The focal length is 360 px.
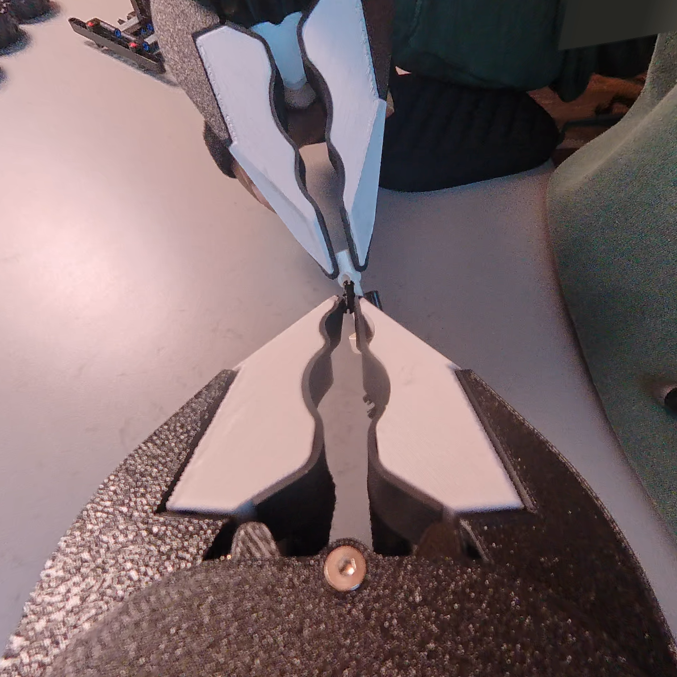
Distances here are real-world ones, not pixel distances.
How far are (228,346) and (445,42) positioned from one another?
27.0cm

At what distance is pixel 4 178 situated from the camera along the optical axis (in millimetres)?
251

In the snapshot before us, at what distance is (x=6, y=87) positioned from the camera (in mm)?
298

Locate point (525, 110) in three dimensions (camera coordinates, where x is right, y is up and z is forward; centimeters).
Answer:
(15.9, 19.1, 29.6)

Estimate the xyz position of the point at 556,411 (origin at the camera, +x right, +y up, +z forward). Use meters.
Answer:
(0.120, -0.040, 0.191)

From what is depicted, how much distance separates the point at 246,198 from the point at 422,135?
0.461 feet

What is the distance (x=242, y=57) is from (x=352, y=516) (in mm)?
195

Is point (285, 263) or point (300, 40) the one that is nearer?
point (300, 40)

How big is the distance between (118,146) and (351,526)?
302mm

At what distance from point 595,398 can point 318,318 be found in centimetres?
17.5

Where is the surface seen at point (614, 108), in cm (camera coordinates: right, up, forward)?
(125.0, 103.5, 156.6)

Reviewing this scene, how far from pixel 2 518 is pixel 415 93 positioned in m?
0.373

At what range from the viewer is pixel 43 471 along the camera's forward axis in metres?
0.166

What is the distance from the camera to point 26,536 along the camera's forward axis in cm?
15.4

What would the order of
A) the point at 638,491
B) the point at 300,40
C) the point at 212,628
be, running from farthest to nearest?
the point at 638,491
the point at 300,40
the point at 212,628

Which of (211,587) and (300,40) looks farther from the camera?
(300,40)

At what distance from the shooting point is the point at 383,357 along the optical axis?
0.336 ft

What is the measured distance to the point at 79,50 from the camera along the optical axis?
0.330m

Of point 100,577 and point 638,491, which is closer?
point 100,577

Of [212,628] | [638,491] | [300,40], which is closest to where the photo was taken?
[212,628]

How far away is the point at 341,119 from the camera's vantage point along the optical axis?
14.0 cm

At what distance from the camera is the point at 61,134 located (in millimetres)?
276

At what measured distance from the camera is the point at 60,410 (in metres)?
0.180
